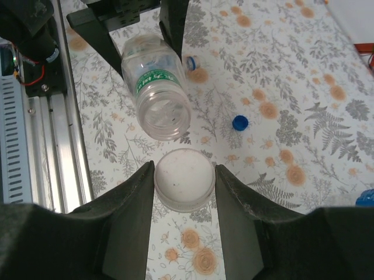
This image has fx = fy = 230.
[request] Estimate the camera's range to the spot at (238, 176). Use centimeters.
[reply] 43.4 centimeters
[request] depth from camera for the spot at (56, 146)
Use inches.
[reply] 16.1 inches
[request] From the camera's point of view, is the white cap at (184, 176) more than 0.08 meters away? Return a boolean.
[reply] True
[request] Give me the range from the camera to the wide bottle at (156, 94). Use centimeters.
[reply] 17.0 centimeters
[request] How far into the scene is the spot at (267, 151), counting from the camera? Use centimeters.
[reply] 46.2 centimeters
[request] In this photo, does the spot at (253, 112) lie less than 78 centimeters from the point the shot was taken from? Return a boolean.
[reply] True
